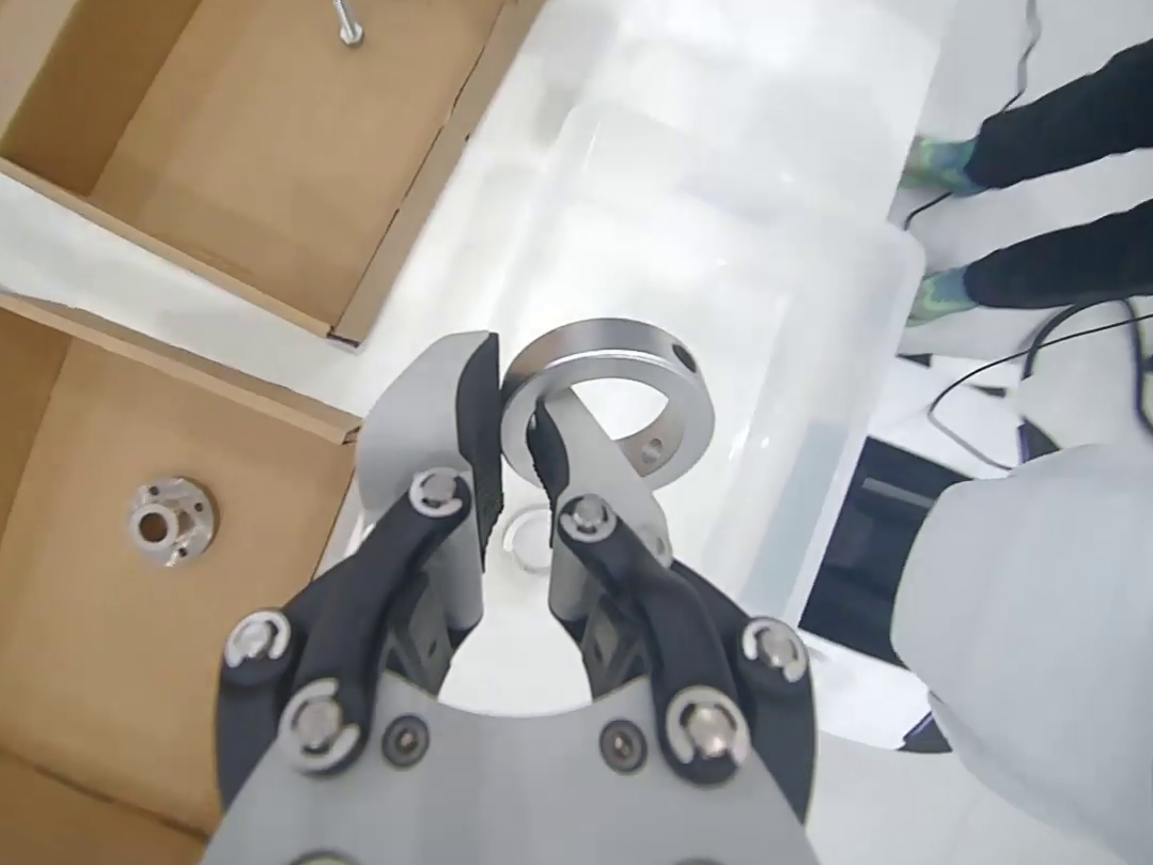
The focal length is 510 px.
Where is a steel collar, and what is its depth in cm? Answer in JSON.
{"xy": [594, 346], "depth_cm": 11.9}
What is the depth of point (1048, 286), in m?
0.758
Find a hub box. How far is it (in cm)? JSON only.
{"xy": [58, 629], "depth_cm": 31.4}
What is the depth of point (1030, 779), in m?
0.240
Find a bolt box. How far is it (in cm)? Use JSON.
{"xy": [273, 127], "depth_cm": 32.9}
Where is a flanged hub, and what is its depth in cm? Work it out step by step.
Location: (171, 522)
Edges: (156, 479), (189, 558)
Size in the image = √((189 − 156)² + (558 − 479)²) = 86 px
Real size ≈ 5.4 cm
Depth = focal length × real size / size in the image = 510 × 5.4 / 86 = 32.0 cm
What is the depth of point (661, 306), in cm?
34.4
